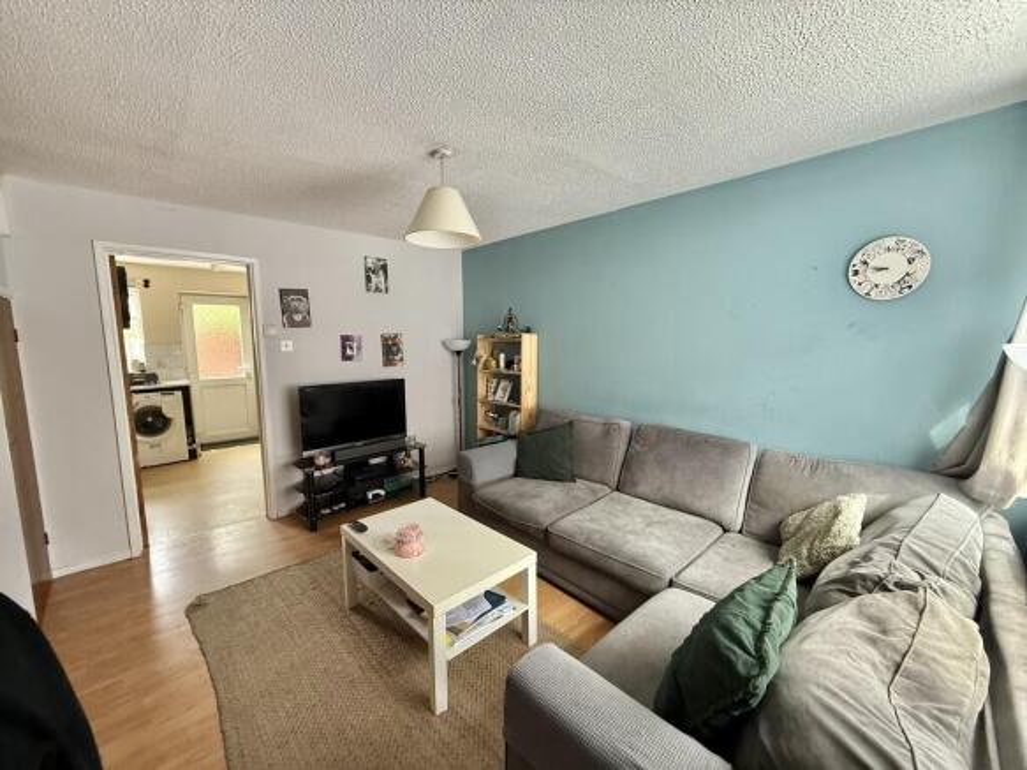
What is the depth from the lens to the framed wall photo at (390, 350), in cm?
392.4
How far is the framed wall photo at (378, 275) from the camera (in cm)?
376.1
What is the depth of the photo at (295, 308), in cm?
332.9
